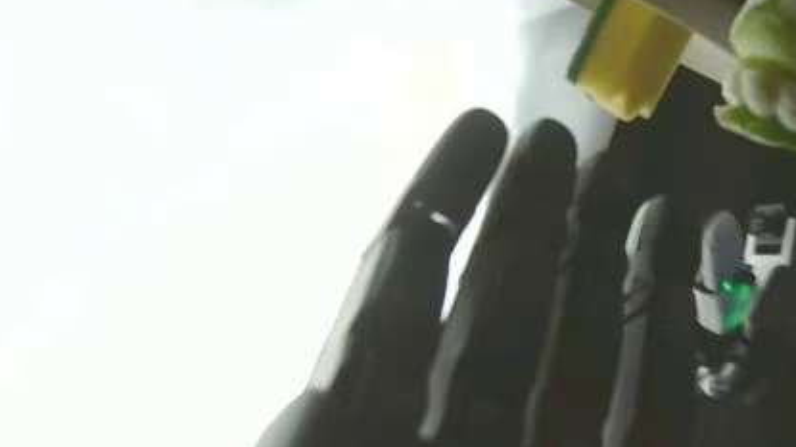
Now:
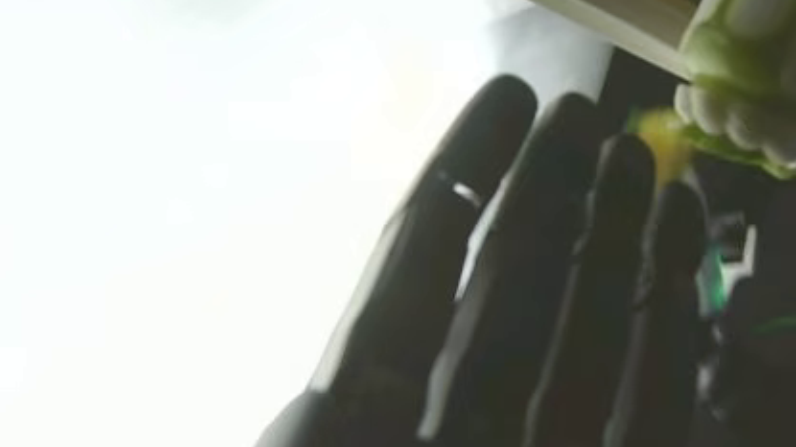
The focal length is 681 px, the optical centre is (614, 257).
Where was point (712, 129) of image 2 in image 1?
[762, 111]
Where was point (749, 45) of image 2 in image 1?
out of view
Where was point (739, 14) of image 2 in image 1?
out of view
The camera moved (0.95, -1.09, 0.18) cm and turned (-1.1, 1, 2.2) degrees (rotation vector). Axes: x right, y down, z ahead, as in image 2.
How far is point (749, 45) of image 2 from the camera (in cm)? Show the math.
Same point in image 1: out of view, so can't triangulate
Estimated depth ≈ 15.7 cm
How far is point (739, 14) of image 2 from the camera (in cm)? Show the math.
Same point in image 1: out of view, so can't triangulate
Estimated depth ≈ 15.9 cm
